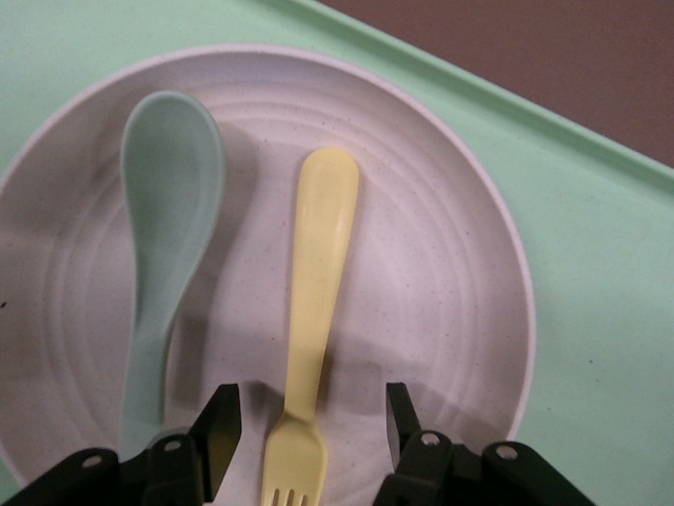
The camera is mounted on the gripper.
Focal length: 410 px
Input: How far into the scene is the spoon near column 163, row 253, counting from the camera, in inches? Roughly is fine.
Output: Roughly 6 in from the viewpoint.
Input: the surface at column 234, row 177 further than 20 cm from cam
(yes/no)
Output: no
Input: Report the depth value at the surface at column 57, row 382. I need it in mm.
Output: It's roughly 161 mm from the lens.
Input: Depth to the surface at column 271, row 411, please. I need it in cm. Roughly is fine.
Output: Somewhere near 17 cm.
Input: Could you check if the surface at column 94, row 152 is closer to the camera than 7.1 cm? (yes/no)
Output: no
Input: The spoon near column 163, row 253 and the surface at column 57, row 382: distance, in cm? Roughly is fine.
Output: The distance is about 7 cm.
